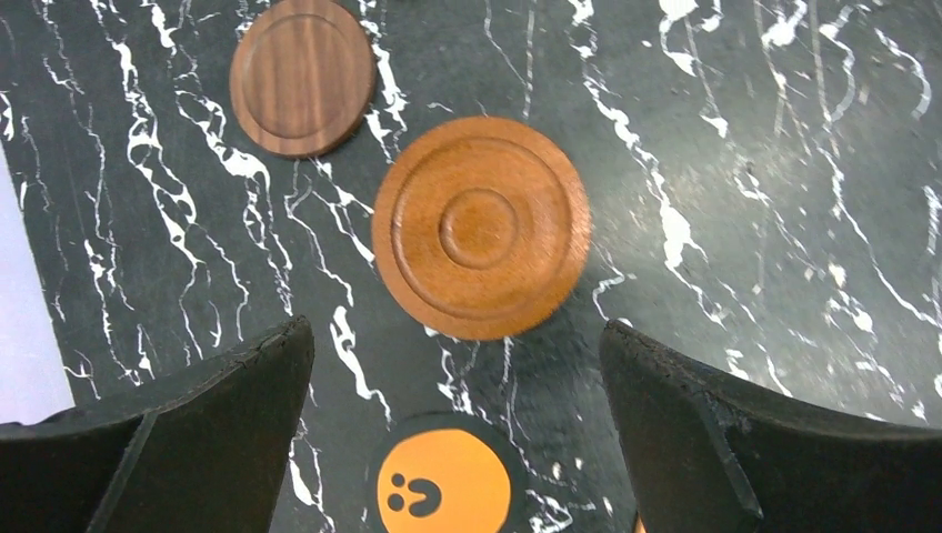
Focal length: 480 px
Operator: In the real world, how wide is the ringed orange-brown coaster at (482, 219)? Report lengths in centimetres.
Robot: 10.9
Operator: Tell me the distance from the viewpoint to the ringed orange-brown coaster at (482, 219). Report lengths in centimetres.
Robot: 23.9
